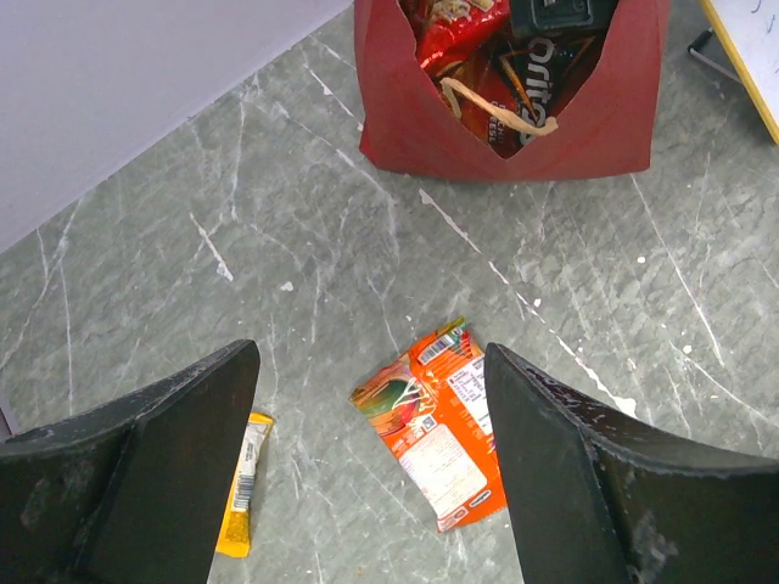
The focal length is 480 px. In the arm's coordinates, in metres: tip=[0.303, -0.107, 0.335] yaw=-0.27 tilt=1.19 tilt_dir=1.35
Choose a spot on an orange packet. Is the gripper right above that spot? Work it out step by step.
Orange packet: at (426, 402)
Spot straight below the gripper: (433, 418)
Gap right in the picture ≈ -0.006 m
Gap up in the picture ≈ 0.014 m
Picture right, in the arm's axes = (cos(yaw), sin(yaw)) = (cos(-0.27), sin(-0.27)) = (0.964, -0.267)
Picture up, in the arm's axes = (-sin(yaw), cos(yaw)) = (0.267, 0.964)
Move = gap right × picture right + gap up × picture up = -0.006 × (0.964, -0.267) + 0.014 × (0.267, 0.964) = (-0.002, 0.015) m
Goal = tip + move = (0.303, -0.107) + (-0.002, 0.015) = (0.301, -0.092) m
Distance to move = √((-0.002)² + 0.015²) = 0.015 m
Lined up (within 0.02 m)? 0.015 < 0.02, so yes
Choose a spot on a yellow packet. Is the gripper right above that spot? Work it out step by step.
Yellow packet: at (234, 542)
Spot straight below the gripper: (433, 418)
Gap right in the picture ≈ -0.185 m
Gap up in the picture ≈ -0.110 m
Picture right, in the arm's axes = (cos(yaw), sin(yaw)) = (cos(-0.27), sin(-0.27)) = (0.964, -0.267)
Picture up, in the arm's axes = (-sin(yaw), cos(yaw)) = (0.267, 0.964)
Move = gap right × picture right + gap up × picture up = -0.185 × (0.964, -0.267) + (-0.110) × (0.267, 0.964) = (-0.208, -0.057) m
Goal = tip + move = (0.303, -0.107) + (-0.208, -0.057) = (0.095, -0.164) m
Distance to move = √((-0.208)² + (-0.057)²) = 0.216 m
Lined up (within 0.02 m)? 0.216 ≥ 0.02, so no
